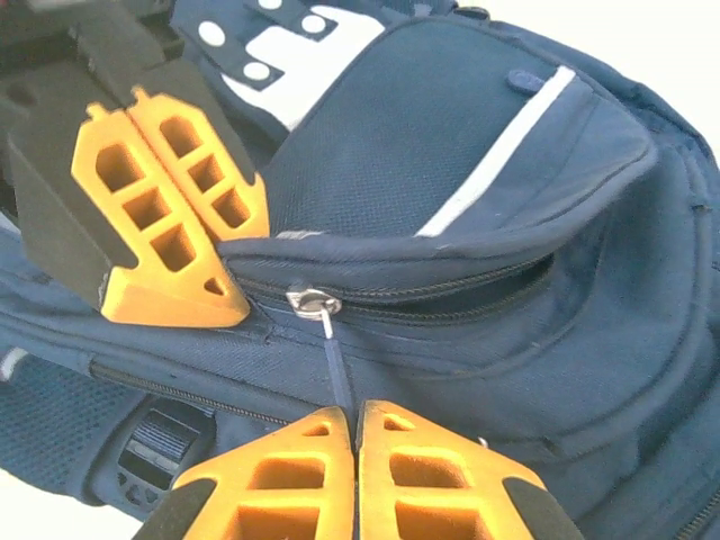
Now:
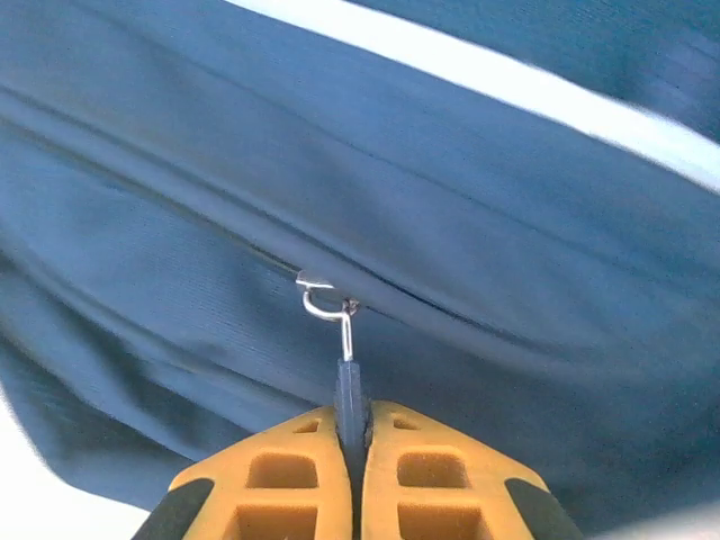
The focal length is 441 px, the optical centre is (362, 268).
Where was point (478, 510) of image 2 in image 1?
on the gripper
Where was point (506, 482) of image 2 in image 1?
on the gripper
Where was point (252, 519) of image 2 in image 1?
on the gripper
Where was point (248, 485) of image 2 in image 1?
on the gripper
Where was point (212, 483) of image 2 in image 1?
on the gripper
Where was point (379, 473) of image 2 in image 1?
on the gripper
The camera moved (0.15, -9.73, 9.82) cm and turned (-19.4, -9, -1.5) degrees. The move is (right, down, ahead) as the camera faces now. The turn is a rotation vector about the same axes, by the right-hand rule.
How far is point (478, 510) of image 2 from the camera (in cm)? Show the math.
Same point in image 1: it moves with the camera, so can't triangulate
Depth ≈ 5.9 cm
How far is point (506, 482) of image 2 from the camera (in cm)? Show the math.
Same point in image 1: it moves with the camera, so can't triangulate
Depth ≈ 6.3 cm
